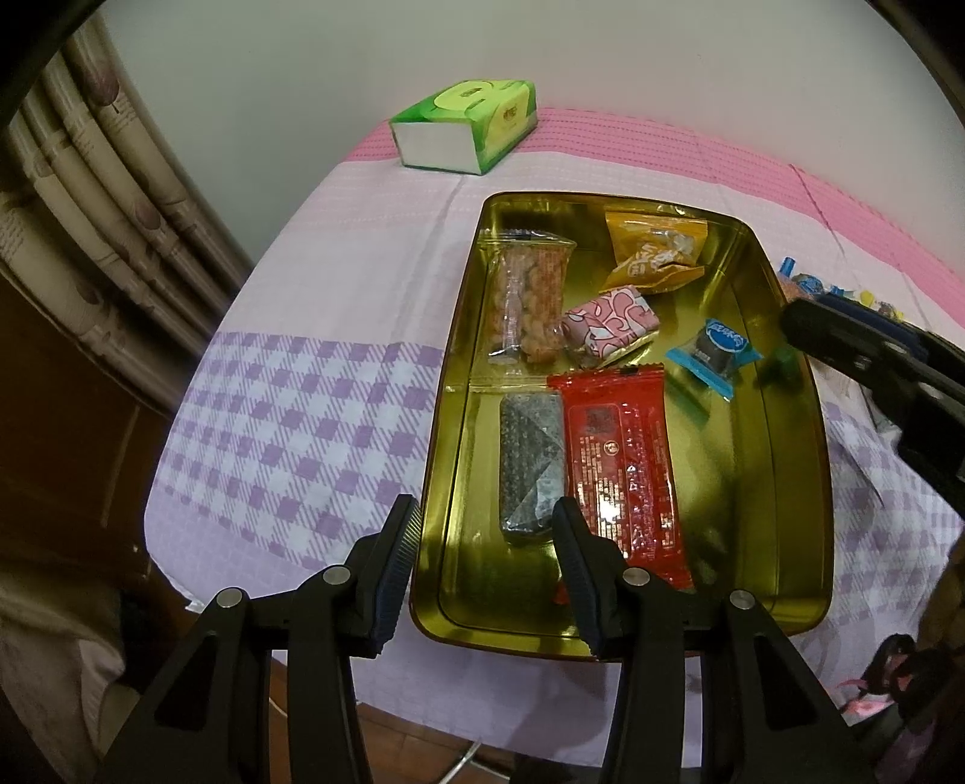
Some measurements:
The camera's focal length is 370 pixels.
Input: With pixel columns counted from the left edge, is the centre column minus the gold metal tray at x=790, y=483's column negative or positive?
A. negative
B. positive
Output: A. negative
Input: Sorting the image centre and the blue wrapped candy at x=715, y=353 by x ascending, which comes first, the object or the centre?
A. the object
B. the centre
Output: B. the centre
